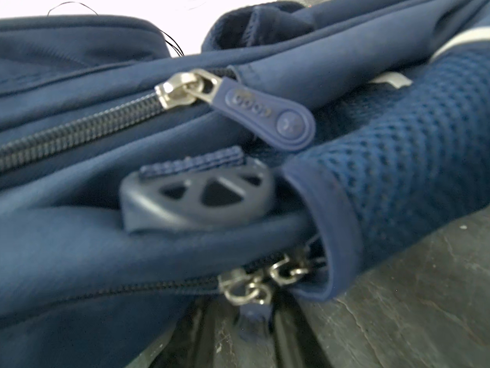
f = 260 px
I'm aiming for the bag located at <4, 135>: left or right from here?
left
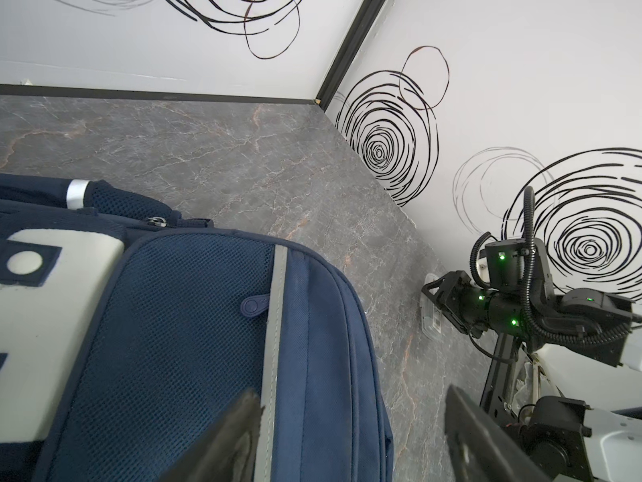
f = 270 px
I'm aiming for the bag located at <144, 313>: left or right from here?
left
